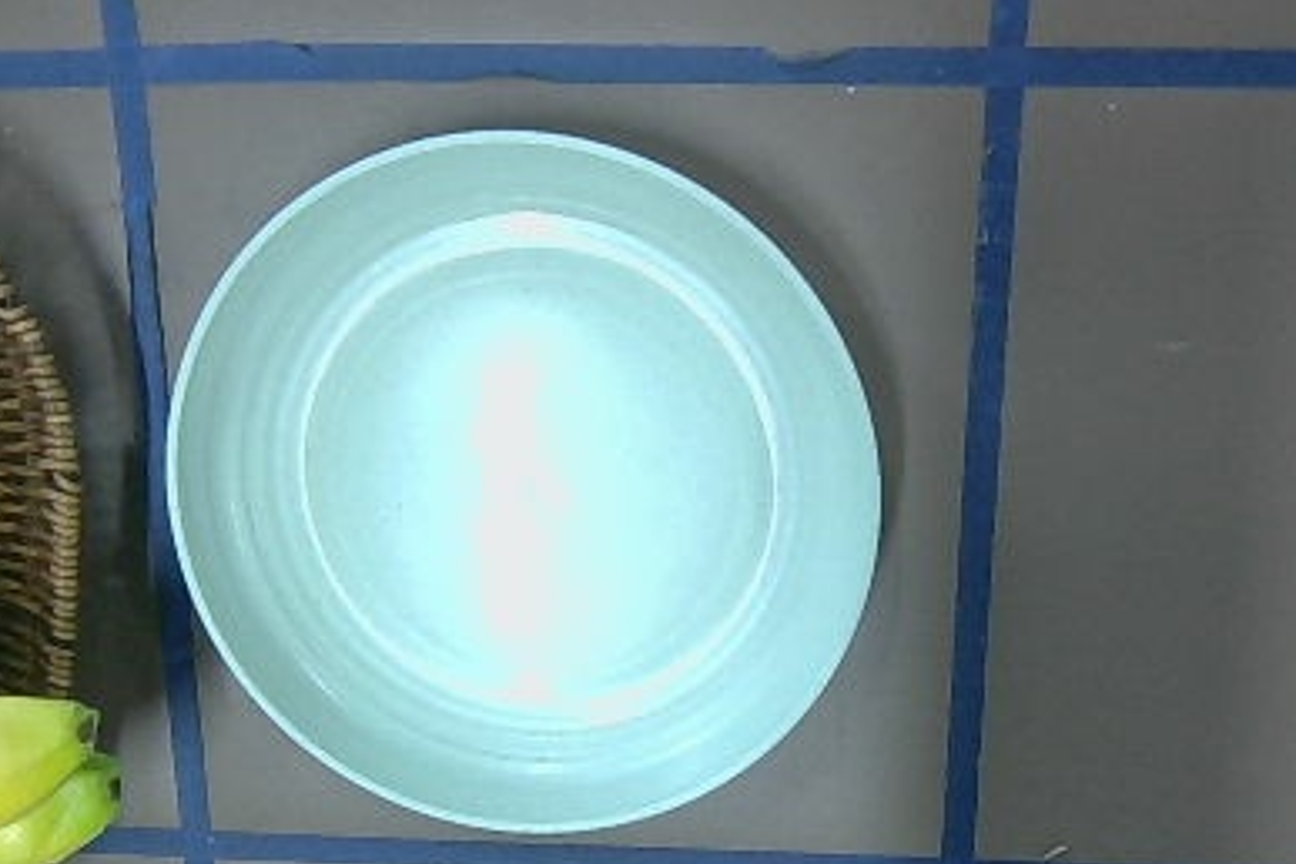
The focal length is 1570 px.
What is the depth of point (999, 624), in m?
0.458
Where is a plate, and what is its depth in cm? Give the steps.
Location: (530, 473)
Edges: (169, 480), (879, 480)
Size in the image = 879 - 169 = 710 px
Physical size ≈ 19.7 cm
Distance from the camera = focal length · physical size / size in the image = 1570 · 19.7 / 710 = 43.6 cm
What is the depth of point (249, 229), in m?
0.440
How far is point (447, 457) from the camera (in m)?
0.447
